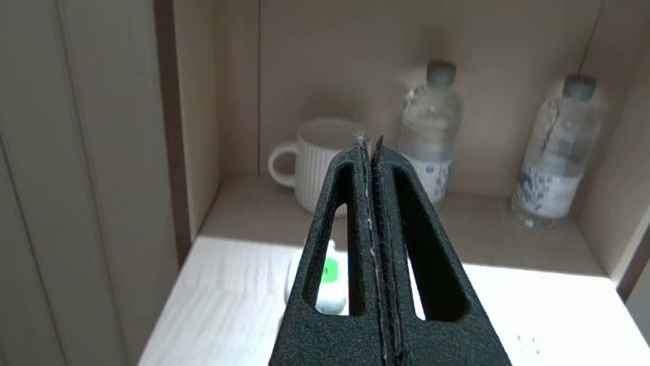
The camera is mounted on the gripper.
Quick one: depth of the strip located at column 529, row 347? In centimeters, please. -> Approximately 42.5cm.
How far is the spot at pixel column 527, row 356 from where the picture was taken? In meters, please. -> Roughly 0.418m from the viewpoint.
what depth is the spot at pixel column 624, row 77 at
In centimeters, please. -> About 56.4cm.
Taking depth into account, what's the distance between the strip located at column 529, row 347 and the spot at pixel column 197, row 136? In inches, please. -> They're about 14.9in apart.
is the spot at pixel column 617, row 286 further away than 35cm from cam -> Yes
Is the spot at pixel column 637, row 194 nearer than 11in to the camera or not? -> No
